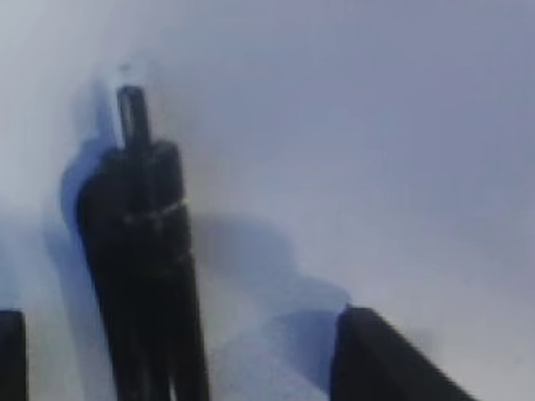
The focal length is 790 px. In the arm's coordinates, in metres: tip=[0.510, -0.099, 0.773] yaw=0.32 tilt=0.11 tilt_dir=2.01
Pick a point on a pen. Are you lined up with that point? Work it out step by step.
Pen: pixel (151, 313)
Going straight down, the gripper lands at: (181, 365)
Offset right in the picture ≈ -0.004 m
Offset up in the picture ≈ 0.012 m
Picture right, in the arm's axes = (cos(yaw), sin(yaw)) = (cos(0.32), sin(0.32)) = (0.949, 0.315)
Picture up, in the arm's axes = (-sin(yaw), cos(yaw)) = (-0.315, 0.949)
Move = offset right × picture right + offset up × picture up = -0.004 × (0.949, 0.315) + 0.012 × (-0.315, 0.949) = (-0.008, 0.010) m
Goal = tip + move = (0.510, -0.099) + (-0.008, 0.010) = (0.502, -0.089) m
Distance to move = √((-0.008)² + 0.010²) = 0.013 m
Lined up (within 0.02 m)? 0.013 < 0.02, so yes
